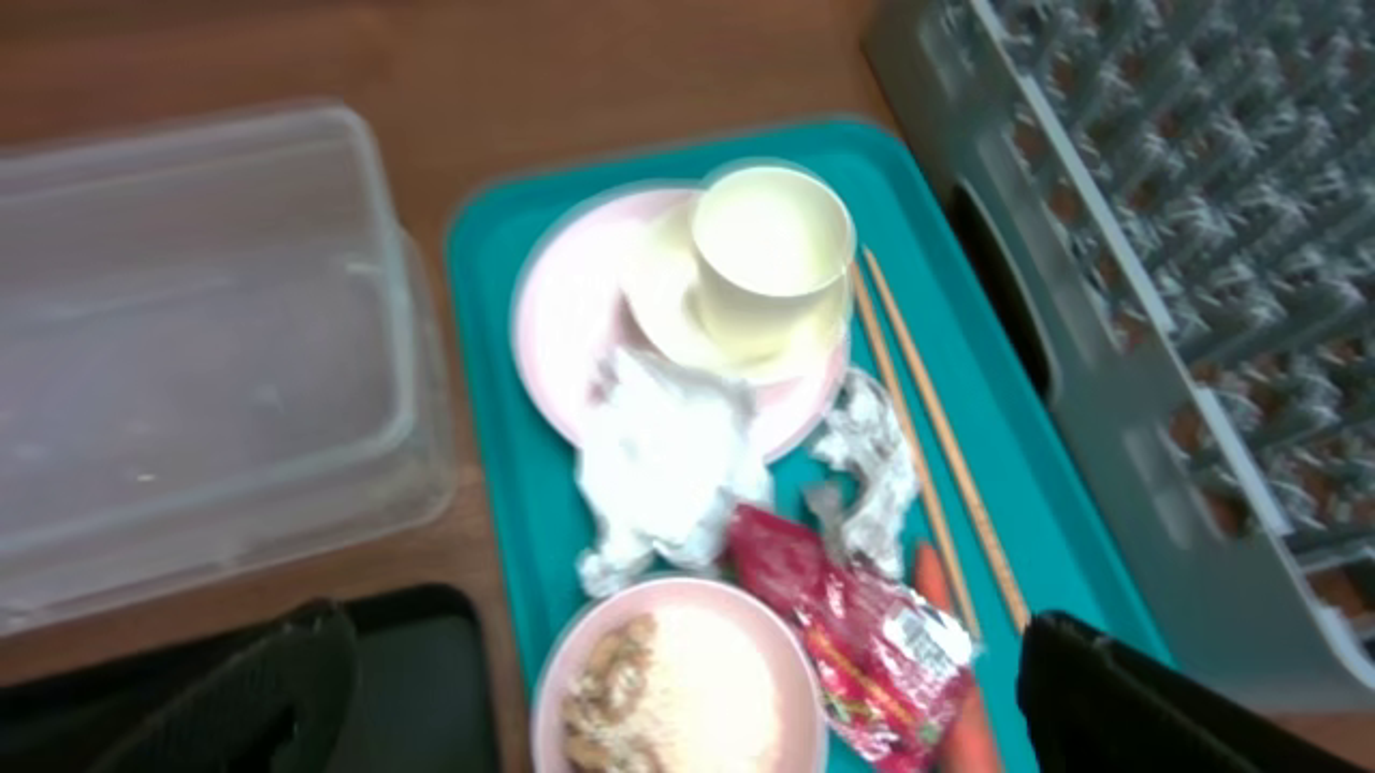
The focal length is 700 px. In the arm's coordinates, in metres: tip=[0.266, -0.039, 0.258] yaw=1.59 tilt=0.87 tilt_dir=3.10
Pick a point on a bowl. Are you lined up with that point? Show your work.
Bowl: at (714, 598)
Where the gripper would land, going straight down: (651, 678)
Offset right in the picture ≈ 0.027 m
Offset up in the picture ≈ 0.033 m
Picture right, in the arm's axes = (cos(yaw), sin(yaw)) = (cos(1.59), sin(1.59)) = (-0.019, 1.000)
Picture up, in the arm's axes = (-sin(yaw), cos(yaw)) = (-1.000, -0.019)
Move = offset right × picture right + offset up × picture up = 0.027 × (-0.019, 1.000) + 0.033 × (-1.000, -0.019) = (-0.034, 0.026) m
Goal = tip + move = (0.266, -0.039) + (-0.034, 0.026) = (0.232, -0.013) m
Length of the move = √((-0.034)² + 0.026²) = 0.043 m
Lined up (within 0.02 m)? 0.043 ≥ 0.02, so no
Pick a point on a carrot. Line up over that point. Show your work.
Carrot: at (976, 731)
Where the gripper would land, going straight down: (651, 678)
Offset right in the picture ≈ 0.146 m
Offset up in the picture ≈ -0.022 m
Picture right, in the arm's axes = (cos(yaw), sin(yaw)) = (cos(1.59), sin(1.59)) = (-0.019, 1.000)
Picture up, in the arm's axes = (-sin(yaw), cos(yaw)) = (-1.000, -0.019)
Move = offset right × picture right + offset up × picture up = 0.146 × (-0.019, 1.000) + (-0.022) × (-1.000, -0.019) = (0.019, 0.146) m
Goal = tip + move = (0.266, -0.039) + (0.019, 0.146) = (0.285, 0.107) m
Length of the move = √(0.019² + 0.146²) = 0.147 m
Lined up before the move (within 0.02 m)? 0.147 ≥ 0.02, so no
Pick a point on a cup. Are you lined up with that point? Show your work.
Cup: at (770, 217)
Where the gripper would land, going straight down: (651, 678)
Offset right in the picture ≈ 0.053 m
Offset up in the picture ≈ 0.217 m
Picture right, in the arm's axes = (cos(yaw), sin(yaw)) = (cos(1.59), sin(1.59)) = (-0.019, 1.000)
Picture up, in the arm's axes = (-sin(yaw), cos(yaw)) = (-1.000, -0.019)
Move = offset right × picture right + offset up × picture up = 0.053 × (-0.019, 1.000) + 0.217 × (-1.000, -0.019) = (-0.218, 0.049) m
Goal = tip + move = (0.266, -0.039) + (-0.218, 0.049) = (0.048, 0.010) m
Length of the move = √((-0.218)² + 0.049²) = 0.223 m
Lined up (within 0.02 m)? 0.223 ≥ 0.02, so no
